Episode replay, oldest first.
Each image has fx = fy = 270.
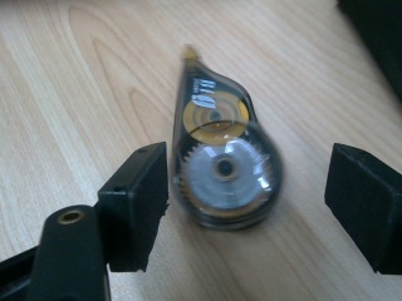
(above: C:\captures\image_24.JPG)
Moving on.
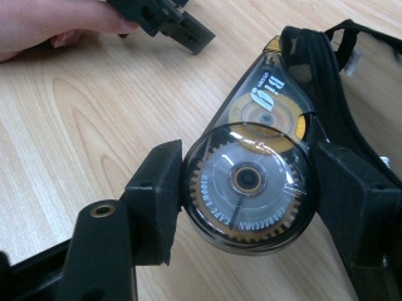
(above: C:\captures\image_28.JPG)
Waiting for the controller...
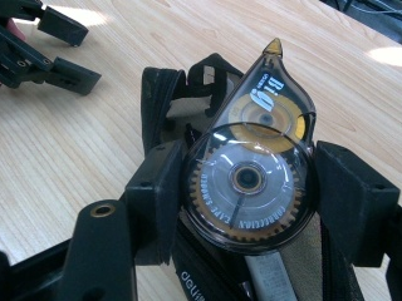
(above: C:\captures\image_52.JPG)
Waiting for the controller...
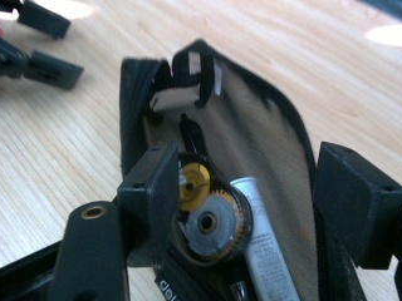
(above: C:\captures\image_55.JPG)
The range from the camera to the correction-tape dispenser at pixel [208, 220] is 0.15 m.
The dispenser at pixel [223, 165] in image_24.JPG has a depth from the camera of 0.09 m.
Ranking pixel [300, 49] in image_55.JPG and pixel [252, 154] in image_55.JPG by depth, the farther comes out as pixel [300, 49] in image_55.JPG.
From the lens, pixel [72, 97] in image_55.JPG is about 0.25 m away.
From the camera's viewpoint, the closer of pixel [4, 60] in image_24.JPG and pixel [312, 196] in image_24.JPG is pixel [312, 196] in image_24.JPG.
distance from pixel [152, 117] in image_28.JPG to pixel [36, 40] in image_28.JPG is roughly 0.10 m
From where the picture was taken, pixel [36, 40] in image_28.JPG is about 0.21 m away.
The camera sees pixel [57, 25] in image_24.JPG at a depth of 0.18 m.
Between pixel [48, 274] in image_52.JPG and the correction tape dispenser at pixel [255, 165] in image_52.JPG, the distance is 0.06 m.
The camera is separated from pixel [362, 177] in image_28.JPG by 0.07 m.
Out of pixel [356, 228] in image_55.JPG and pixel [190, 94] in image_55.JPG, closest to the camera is pixel [356, 228] in image_55.JPG.
